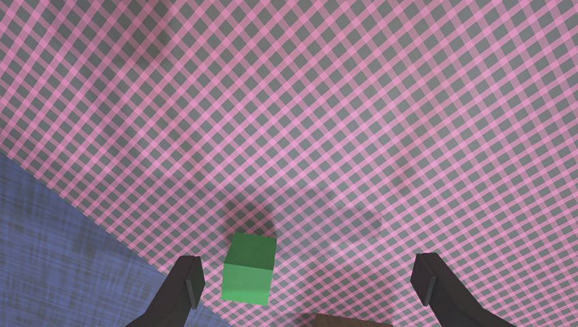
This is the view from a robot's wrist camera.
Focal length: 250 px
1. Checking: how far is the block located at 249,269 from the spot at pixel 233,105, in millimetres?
They're about 91 mm apart.
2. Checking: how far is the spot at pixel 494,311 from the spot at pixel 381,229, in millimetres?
They're about 115 mm apart.
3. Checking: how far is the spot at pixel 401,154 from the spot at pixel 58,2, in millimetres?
They're about 190 mm apart.
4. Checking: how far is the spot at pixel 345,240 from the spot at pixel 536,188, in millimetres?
They're about 116 mm apart.
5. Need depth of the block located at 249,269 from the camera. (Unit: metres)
The depth is 0.143 m.
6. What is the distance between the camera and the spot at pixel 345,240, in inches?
Approximately 6.6 in.
